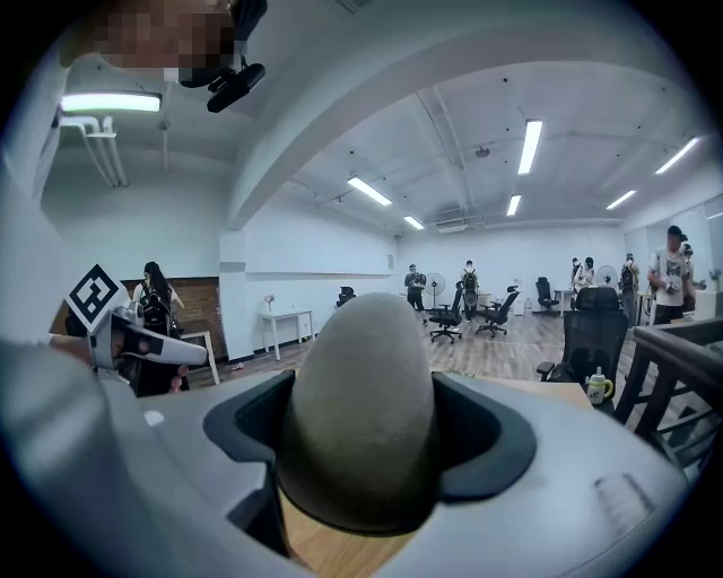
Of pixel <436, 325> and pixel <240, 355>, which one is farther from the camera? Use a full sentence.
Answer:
Of pixel <240, 355> and pixel <436, 325>, the more distant from the viewpoint is pixel <436, 325>.
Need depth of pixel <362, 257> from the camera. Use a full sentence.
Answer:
The z-distance from the camera to pixel <362, 257> is 4.77m.
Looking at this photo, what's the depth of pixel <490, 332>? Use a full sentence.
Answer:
The camera is separated from pixel <490, 332> by 3.01m.
